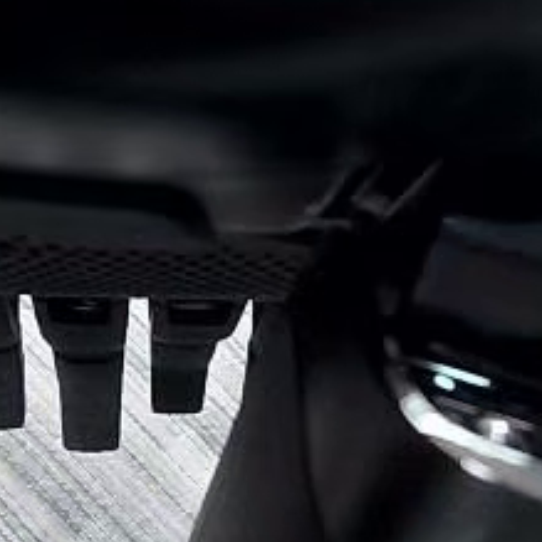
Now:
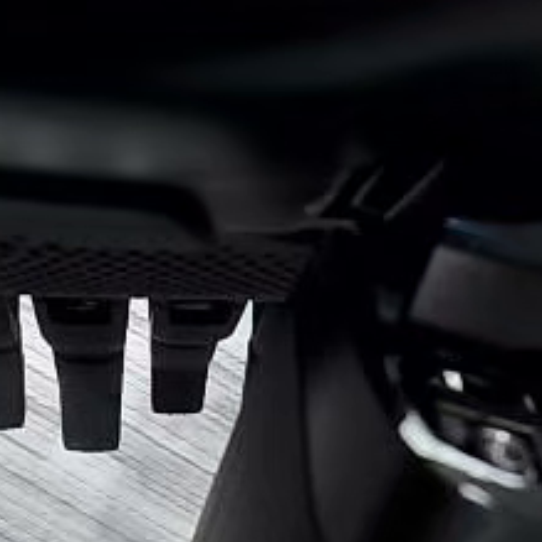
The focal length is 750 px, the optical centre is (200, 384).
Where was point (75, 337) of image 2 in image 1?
on the gripper
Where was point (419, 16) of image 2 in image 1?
on the gripper
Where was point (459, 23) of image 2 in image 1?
on the gripper
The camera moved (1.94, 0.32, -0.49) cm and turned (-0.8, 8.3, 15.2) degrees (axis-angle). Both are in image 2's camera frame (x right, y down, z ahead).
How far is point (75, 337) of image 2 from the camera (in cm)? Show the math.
Match in image 1: it moves with the camera, so can't triangulate
Depth by eye: about 13.1 cm
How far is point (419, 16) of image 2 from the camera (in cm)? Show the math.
Match in image 1: it moves with the camera, so can't triangulate
Depth by eye: about 5.4 cm
